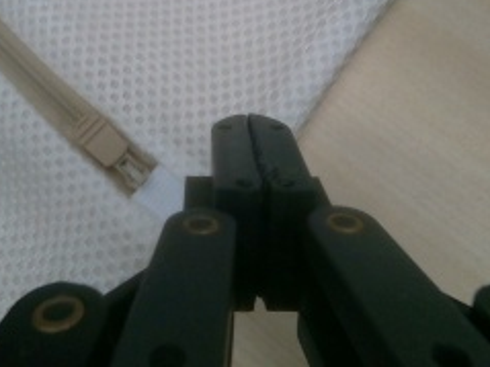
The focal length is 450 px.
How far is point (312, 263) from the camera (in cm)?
6.5
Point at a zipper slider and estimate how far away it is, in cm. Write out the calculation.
Position in the image: (99, 138)
Endpoints: (79, 121), (144, 180)
Size in pixels = sqrt((144 - 79)^2 + (180 - 121)^2) = 88 px
True size: about 2.9 cm
Distance from the camera = focal length * true size / size in pixels = 450 * 2.9 / 88 = 14.8 cm
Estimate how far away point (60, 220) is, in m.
0.141
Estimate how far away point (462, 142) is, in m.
0.131
